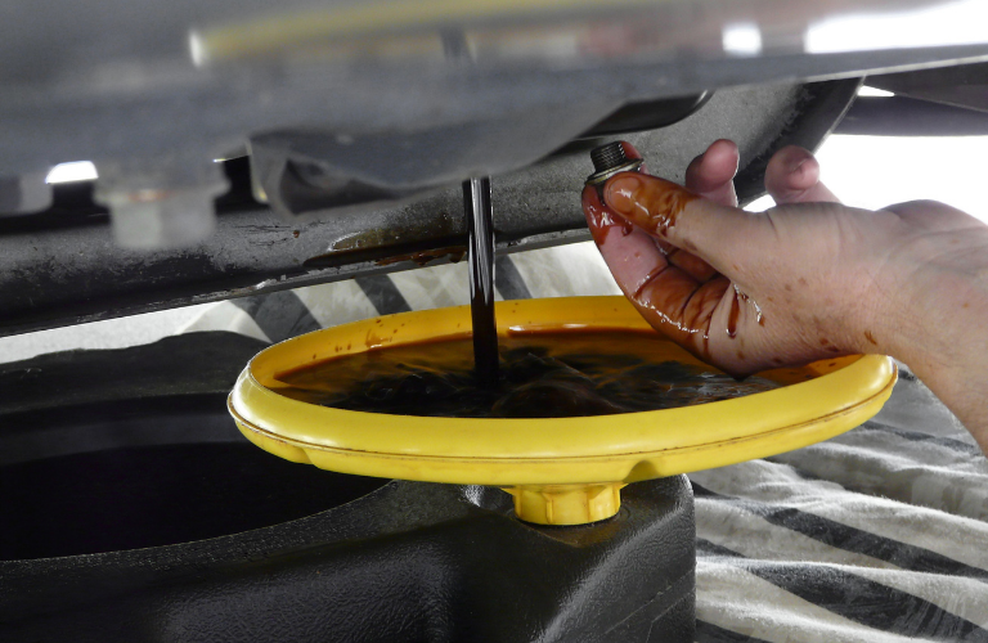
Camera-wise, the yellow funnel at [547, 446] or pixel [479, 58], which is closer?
Pixel [479, 58]
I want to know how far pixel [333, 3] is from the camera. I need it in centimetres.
About 38.4 cm
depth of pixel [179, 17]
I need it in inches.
About 14.8 in
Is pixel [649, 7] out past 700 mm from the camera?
No
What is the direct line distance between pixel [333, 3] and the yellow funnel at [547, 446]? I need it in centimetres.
About 21.8 cm
